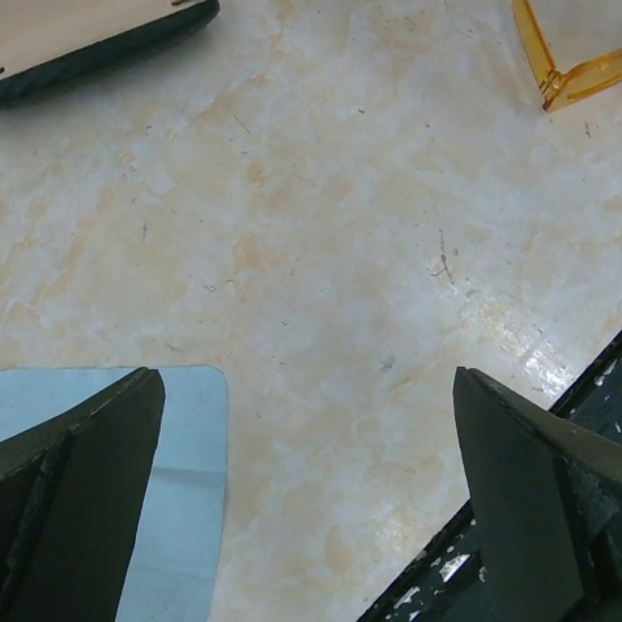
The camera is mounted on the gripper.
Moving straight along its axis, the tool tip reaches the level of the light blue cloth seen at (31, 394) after 8.2 cm.
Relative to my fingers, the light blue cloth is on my left.
